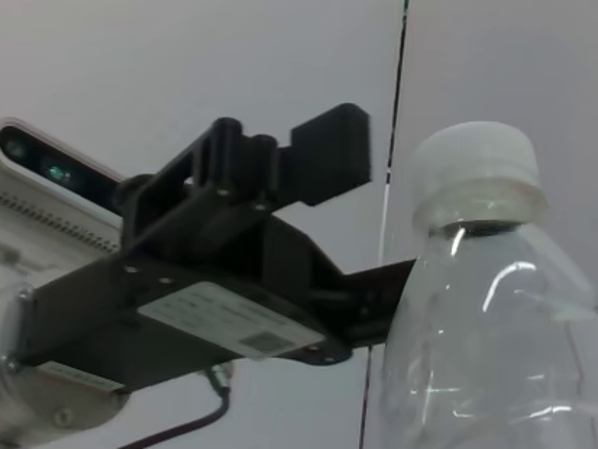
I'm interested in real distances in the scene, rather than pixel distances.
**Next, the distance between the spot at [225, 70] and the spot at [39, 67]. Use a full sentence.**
As the crow flies, the spot at [225, 70] to the spot at [39, 67] is 16.8 cm.

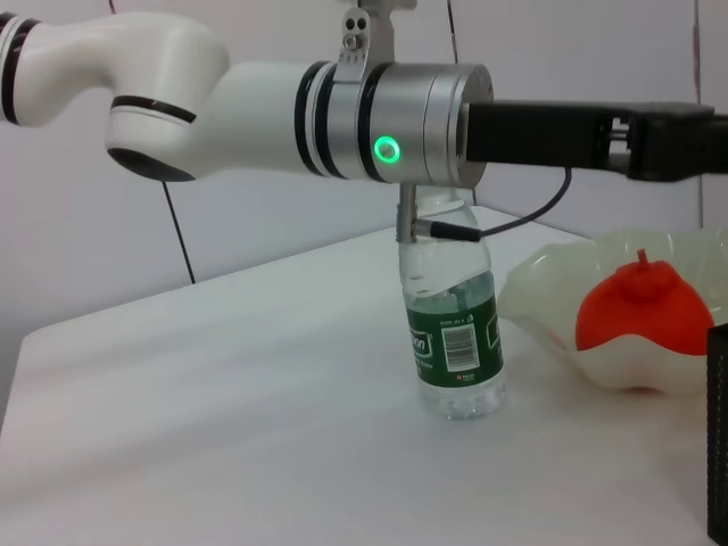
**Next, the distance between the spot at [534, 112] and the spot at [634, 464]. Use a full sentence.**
As the crow flies, the spot at [534, 112] to the spot at [634, 464] is 20.8 cm.

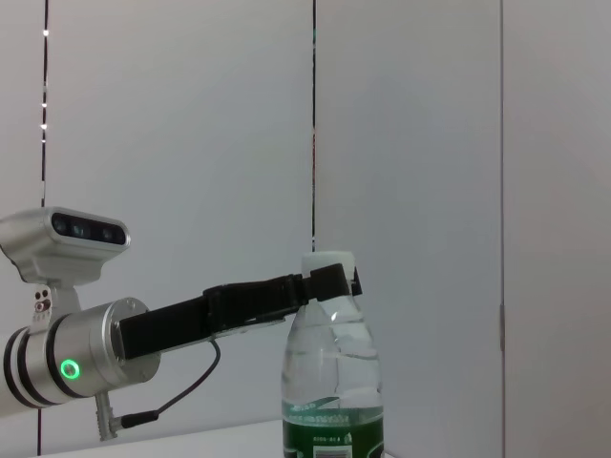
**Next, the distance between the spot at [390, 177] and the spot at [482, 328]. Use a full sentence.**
As the crow flies, the spot at [390, 177] to the spot at [482, 328] is 24.4 cm.

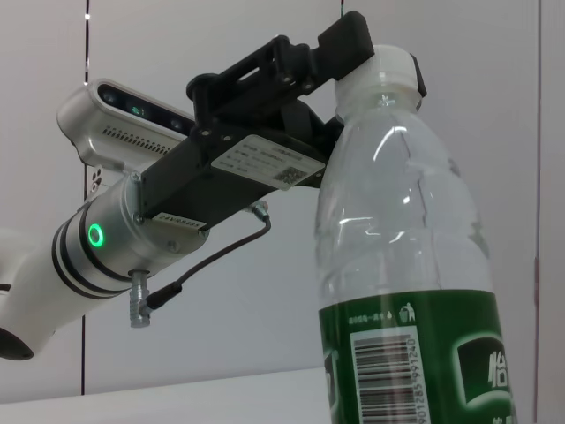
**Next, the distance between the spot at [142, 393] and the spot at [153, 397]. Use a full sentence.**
As the crow flies, the spot at [142, 393] to the spot at [153, 397] is 2.5 cm.

